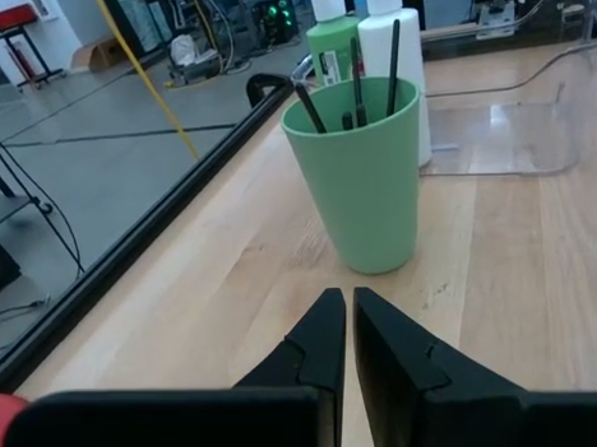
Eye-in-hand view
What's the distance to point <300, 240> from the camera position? 362 mm
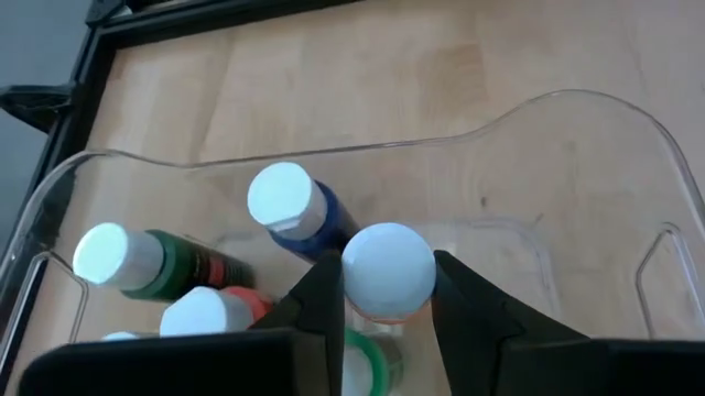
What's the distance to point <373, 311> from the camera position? 91 mm
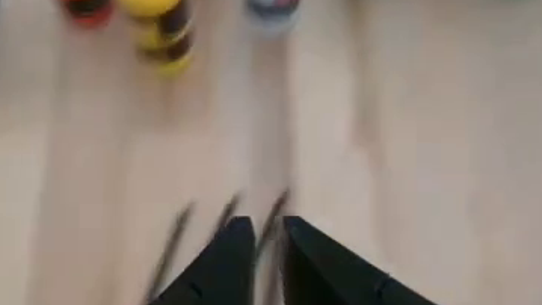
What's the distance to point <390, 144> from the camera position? 281 mm
